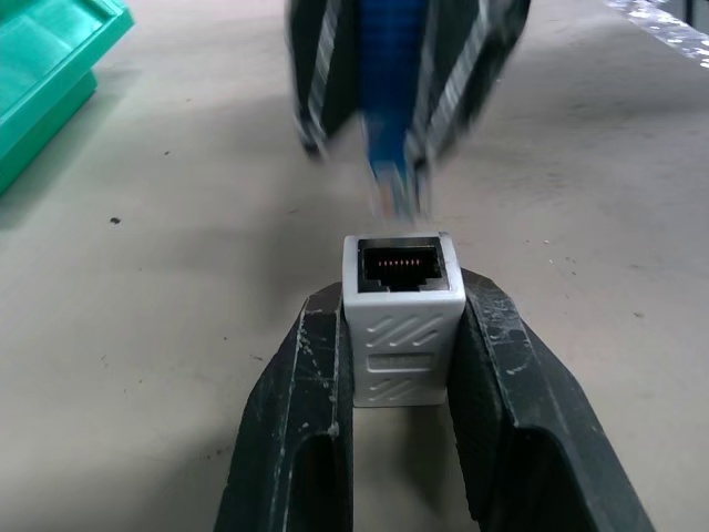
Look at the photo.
### Are the camera and the surface at 75,476 more than 20cm apart? Format: JSON
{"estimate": false}

### how far away is the white coupler from the camera in this shot
In cm, please. No need to be exact. Format: JSON
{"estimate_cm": 8}

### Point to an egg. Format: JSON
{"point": null}

### Give the depth of the surface at 59,255 relative to the camera. In cm, please. No need to be exact. Format: JSON
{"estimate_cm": 13}

